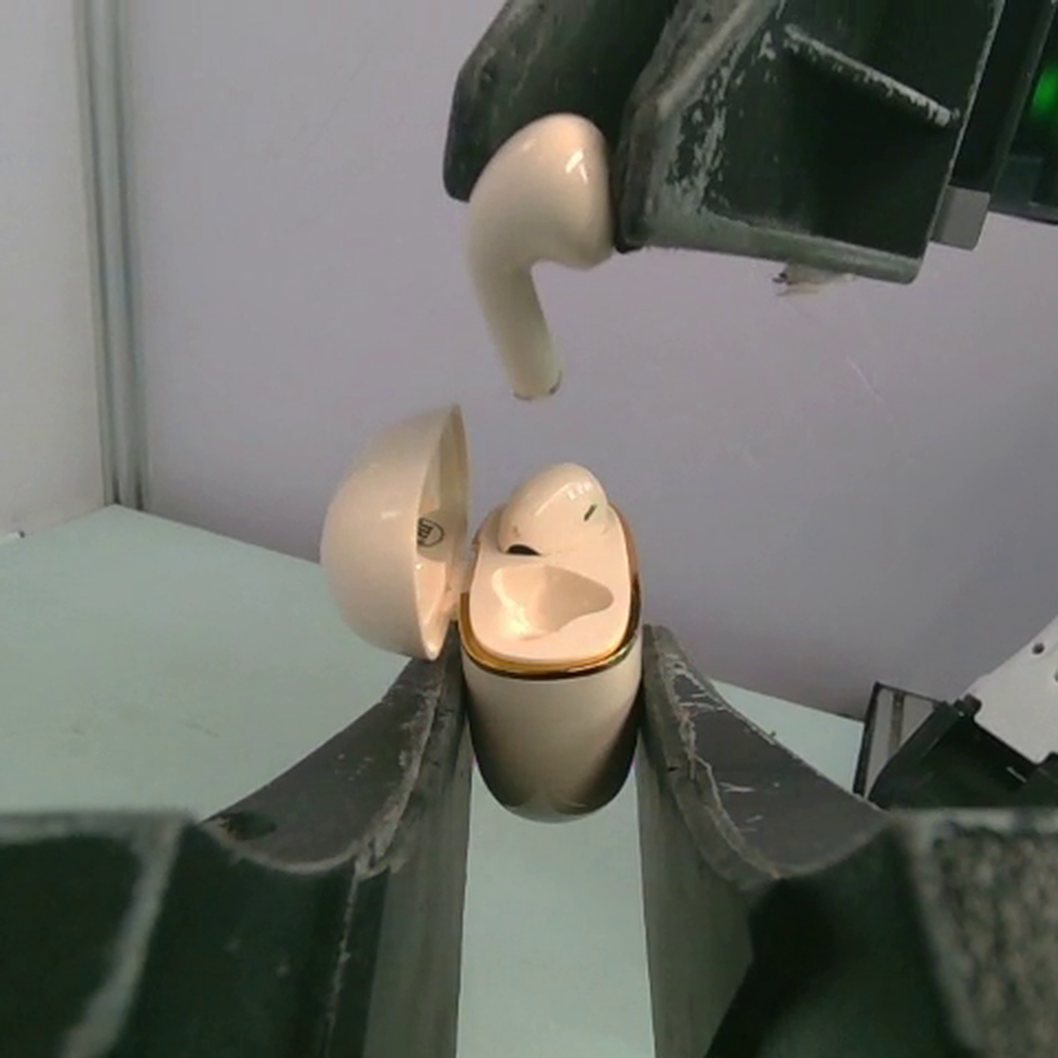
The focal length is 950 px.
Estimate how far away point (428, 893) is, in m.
0.081
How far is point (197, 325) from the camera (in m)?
0.860
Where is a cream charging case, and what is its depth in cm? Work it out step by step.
Position in the image: (543, 607)
Endpoints: (373, 439), (634, 746)
Size in pixels = √((634 - 373)² + (746 - 439)²) = 403 px
Actual size ≈ 5.1 cm
Distance from the camera = focal length × actual size / size in pixels = 950 × 5.1 / 403 = 12.0 cm
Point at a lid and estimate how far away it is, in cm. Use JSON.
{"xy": [395, 534], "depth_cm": 10.9}
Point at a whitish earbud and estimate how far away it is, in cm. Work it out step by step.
Position in the image: (536, 199)
Endpoints: (468, 256), (607, 256)
Size in pixels = 607 - 468 = 139 px
Actual size ≈ 1.4 cm
Distance from the camera = focal length × actual size / size in pixels = 950 × 1.4 / 139 = 9.6 cm
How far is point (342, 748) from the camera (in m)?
0.095
